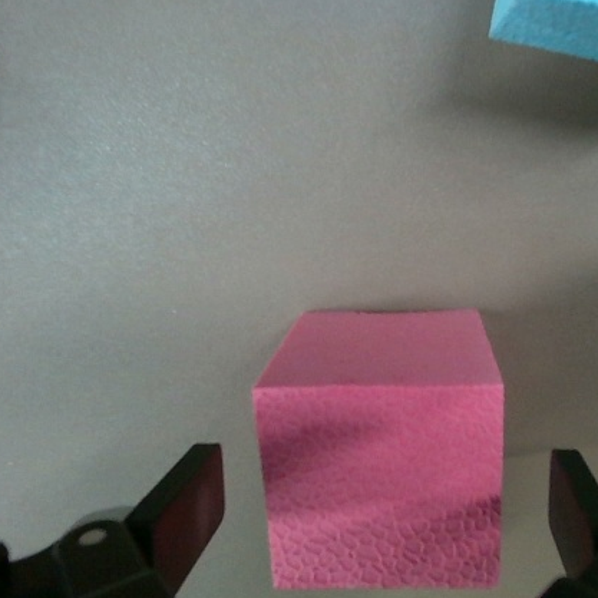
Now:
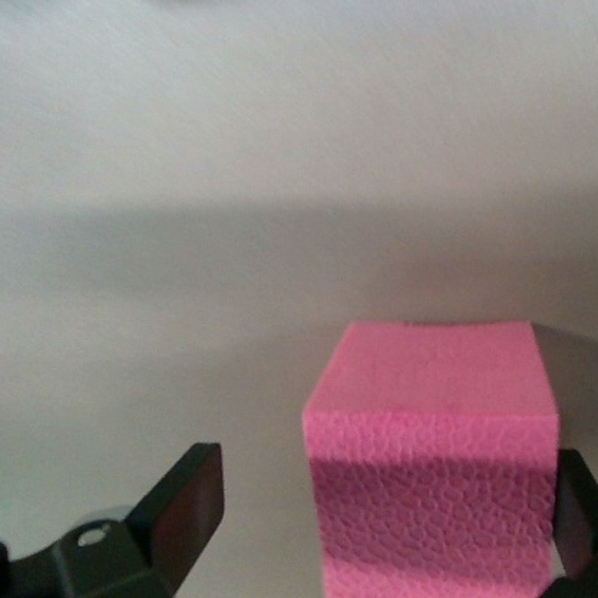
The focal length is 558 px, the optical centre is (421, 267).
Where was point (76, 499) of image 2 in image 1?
out of view
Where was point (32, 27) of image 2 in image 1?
out of view
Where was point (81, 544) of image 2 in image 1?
on the gripper
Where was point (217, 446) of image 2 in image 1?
on the gripper
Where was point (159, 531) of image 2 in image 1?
on the gripper
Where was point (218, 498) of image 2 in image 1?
on the gripper
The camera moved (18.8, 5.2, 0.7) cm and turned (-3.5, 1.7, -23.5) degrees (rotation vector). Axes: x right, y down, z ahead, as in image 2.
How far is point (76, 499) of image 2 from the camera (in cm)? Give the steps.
Same point in image 1: out of view, so can't triangulate
Estimated depth ~ 21.9 cm
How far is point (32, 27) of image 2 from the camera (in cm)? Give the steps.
Same point in image 1: out of view, so can't triangulate
Estimated depth ~ 16.8 cm
